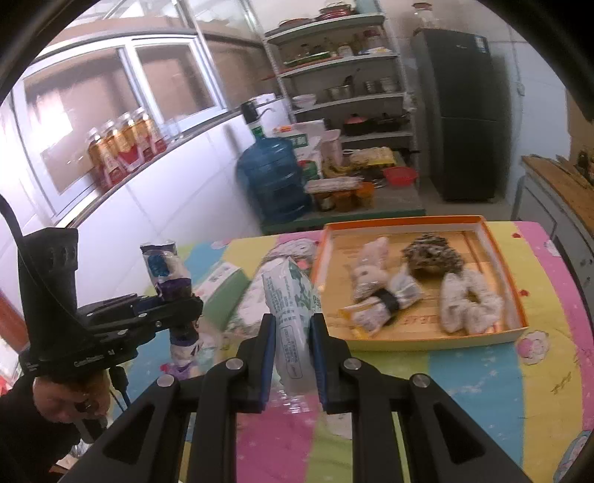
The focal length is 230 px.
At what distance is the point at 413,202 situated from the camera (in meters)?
0.911

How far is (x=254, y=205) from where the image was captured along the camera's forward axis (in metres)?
1.127

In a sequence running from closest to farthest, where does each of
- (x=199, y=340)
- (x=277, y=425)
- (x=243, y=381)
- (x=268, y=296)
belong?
(x=243, y=381) → (x=268, y=296) → (x=199, y=340) → (x=277, y=425)

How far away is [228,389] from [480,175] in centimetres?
216.7

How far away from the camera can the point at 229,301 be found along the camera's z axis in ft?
1.111

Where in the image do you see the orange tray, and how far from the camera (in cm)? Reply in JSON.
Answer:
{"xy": [469, 254], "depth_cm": 28.8}

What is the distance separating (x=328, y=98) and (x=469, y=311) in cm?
205.0

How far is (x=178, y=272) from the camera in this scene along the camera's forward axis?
0.166 metres

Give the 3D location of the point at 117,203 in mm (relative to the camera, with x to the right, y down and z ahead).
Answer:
(-472, -149, 457)

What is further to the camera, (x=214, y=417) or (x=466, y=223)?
(x=466, y=223)

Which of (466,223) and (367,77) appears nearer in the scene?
(466,223)

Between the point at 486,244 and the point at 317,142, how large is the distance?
1151 mm

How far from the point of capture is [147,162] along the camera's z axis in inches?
21.29

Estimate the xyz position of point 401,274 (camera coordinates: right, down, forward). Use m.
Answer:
(0.139, 0.019, 0.271)

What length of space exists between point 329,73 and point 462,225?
2027mm

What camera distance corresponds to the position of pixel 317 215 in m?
1.062

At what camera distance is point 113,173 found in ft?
1.414

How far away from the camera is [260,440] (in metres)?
0.204
